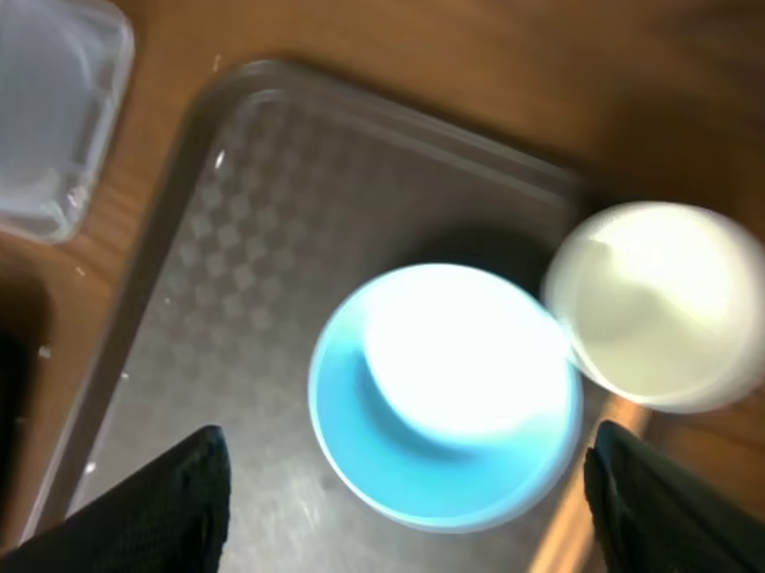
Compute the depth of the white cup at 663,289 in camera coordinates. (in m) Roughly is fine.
0.21 meters
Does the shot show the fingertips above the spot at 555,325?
no
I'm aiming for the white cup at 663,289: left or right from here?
right
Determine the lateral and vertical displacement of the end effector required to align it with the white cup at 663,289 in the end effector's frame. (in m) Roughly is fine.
right: 0.10 meters and down: 0.02 meters
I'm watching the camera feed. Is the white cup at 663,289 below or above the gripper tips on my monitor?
above
